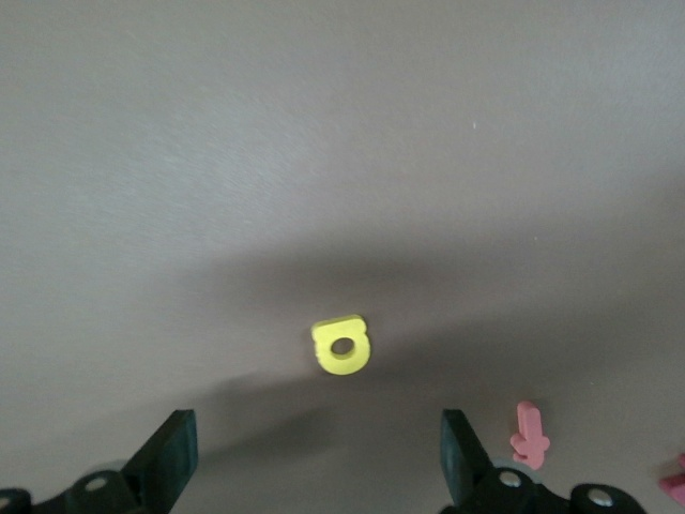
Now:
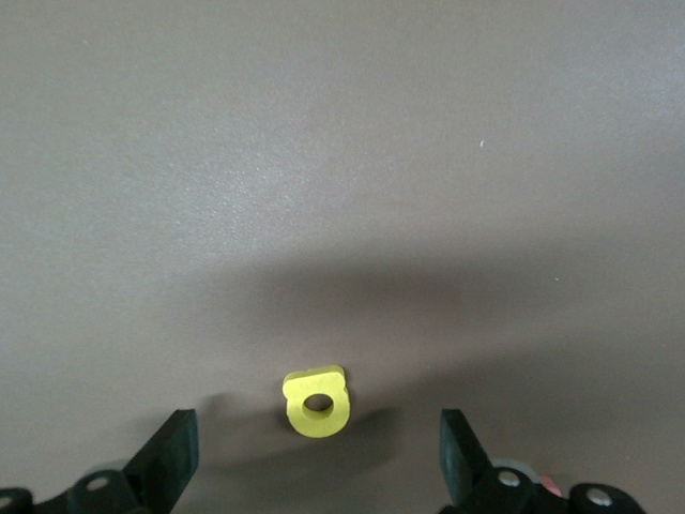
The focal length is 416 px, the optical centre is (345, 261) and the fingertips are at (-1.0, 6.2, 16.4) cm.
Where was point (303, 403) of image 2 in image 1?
[330, 346]
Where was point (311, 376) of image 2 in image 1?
[337, 323]
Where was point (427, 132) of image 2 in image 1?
[429, 115]
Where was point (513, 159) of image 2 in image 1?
[500, 138]
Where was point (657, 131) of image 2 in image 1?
[615, 115]
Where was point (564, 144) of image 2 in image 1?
[541, 125]
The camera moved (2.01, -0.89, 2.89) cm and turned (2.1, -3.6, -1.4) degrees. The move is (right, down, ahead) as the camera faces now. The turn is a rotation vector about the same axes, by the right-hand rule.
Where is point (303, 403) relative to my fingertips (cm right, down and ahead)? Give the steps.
Same point in image 1: (330, 346)
Lens distortion: small
Without the rotation = (330, 346) rotated by (-2.1, 3.6, 1.4) degrees = (354, 362)
Disparity in x = 354 - 303 = 51 px
Pixels from centre = 354 - 345 = 9 px
Depth = (focal length * move right - pixels from centre * move ahead) / disparity = (416 * 2.01 - 9 * 2.89) / 51 = (836.16 - 26.01) / 51 = 810.15 / 51 = 15.9 cm
Right of the camera = (x - centre x) * depth / focal length = (303 - 345) * 15.9 / 416 = -1.6 cm
Down from the camera = (y - centre y) * depth / focal length = (403 - 261) * 15.9 / 416 = 5.4 cm
From the fingertips = (right, down, depth) - fingertips = (-1.6, 5.4, 15.9) - (-1.0, 6.2, 16.4) = (-0.6, -0.8, -0.5) cm
Would the fingertips close on that exact spot? yes
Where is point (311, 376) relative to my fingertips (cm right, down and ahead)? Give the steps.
Same point in image 1: (337, 323)
Lens distortion: small
Without the rotation = (337, 323) rotated by (-2.1, 3.6, 1.4) degrees = (361, 339)
Disparity in x = 361 - 311 = 50 px
Pixels from centre = 361 - 345 = 16 px
Depth = (focal length * move right - pixels from centre * move ahead) / disparity = (416 * 2.01 - 16 * 2.89) / 50 = (836.16 - 46.24) / 50 = 789.92 / 50 = 15.8 cm
Right of the camera = (x - centre x) * depth / focal length = (311 - 345) * 15.8 / 416 = -1.3 cm
Down from the camera = (y - centre y) * depth / focal length = (376 - 261) * 15.8 / 416 = 4.4 cm
From the fingertips = (right, down, depth) - fingertips = (-1.3, 4.4, 15.8) - (-1.0, 6.2, 16.4) = (-0.3, -1.8, -0.6) cm
Would the fingertips close on that exact spot? no
